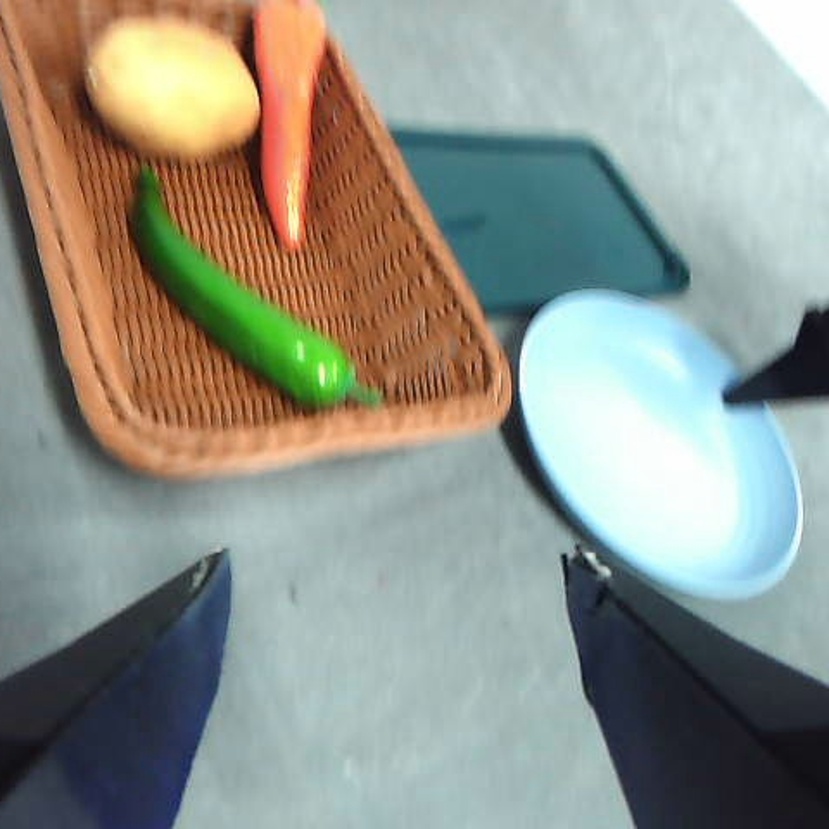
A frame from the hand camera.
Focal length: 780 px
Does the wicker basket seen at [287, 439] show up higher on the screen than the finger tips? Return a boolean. True.
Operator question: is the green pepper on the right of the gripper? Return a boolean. false
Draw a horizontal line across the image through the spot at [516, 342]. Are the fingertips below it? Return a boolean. True.
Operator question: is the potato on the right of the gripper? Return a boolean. false
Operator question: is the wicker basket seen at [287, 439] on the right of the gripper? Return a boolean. false
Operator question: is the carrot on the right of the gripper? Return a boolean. false
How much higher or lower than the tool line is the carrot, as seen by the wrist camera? 3.2 inches up.
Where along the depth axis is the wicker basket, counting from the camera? I'd say 11.9 inches.
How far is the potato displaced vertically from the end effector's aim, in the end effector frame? The potato is 3.5 inches up.
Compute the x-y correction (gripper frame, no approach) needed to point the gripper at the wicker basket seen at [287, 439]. Go 1.7 inches left and 1.7 inches down.
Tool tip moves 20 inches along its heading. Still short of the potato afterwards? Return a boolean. false
